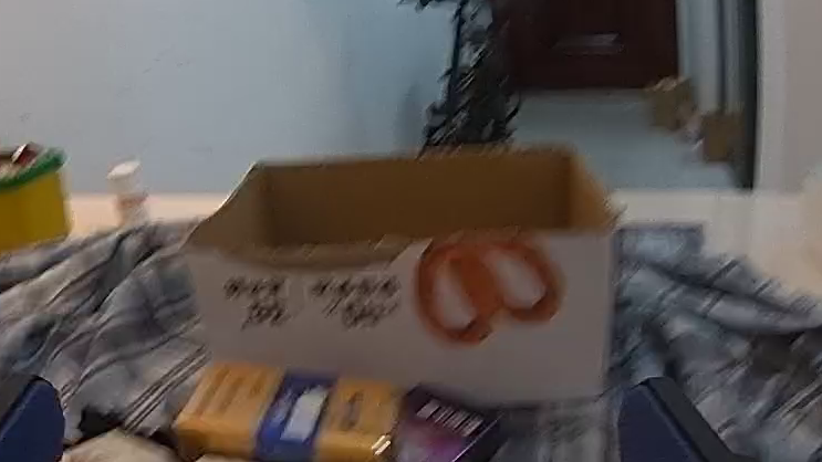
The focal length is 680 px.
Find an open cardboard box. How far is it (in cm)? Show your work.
Position in the image: (416, 300)
Edges: (191, 274), (613, 274)
Size in pixels = 613 - 191 = 422 px
Real size ≈ 20.3 cm
Distance = focal length × real size / size in pixels = 680 × 20.3 / 422 = 32.7 cm
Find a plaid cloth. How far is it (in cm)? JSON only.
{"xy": [781, 443], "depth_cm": 22.9}
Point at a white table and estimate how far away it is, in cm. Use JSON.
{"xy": [726, 211], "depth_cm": 50.6}
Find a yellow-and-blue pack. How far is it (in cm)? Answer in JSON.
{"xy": [289, 427], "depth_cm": 25.7}
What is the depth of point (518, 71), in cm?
411.7
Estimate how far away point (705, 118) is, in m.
2.77
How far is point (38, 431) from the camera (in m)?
0.09
